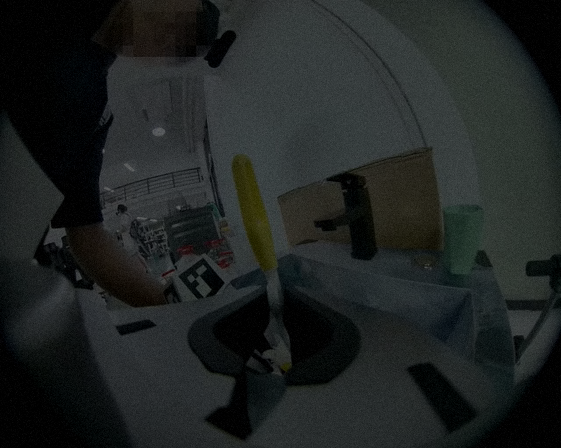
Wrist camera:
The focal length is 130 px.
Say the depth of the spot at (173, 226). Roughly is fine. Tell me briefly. I'd estimate 1030 millimeters.
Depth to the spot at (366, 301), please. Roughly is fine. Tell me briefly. It's 214 millimeters away.
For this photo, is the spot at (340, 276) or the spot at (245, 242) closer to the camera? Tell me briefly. The spot at (340, 276) is closer.
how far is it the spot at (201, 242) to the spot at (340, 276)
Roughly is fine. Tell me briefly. approx 1258 millimeters
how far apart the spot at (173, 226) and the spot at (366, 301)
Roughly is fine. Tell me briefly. Somewhere around 1425 millimeters.
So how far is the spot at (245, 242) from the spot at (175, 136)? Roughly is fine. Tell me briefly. It's about 6829 millimeters.
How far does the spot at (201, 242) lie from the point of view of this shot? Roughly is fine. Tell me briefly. It's about 1149 millimeters away.
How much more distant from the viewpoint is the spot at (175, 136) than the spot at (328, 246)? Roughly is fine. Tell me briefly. 3993 millimeters, approximately.
